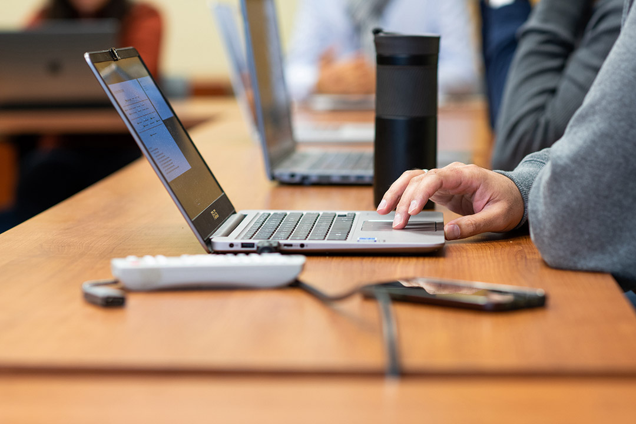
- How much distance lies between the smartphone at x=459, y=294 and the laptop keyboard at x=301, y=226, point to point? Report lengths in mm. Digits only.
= 223
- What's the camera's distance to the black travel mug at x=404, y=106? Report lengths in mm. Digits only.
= 1084
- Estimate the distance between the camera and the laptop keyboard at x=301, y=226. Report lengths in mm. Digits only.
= 996
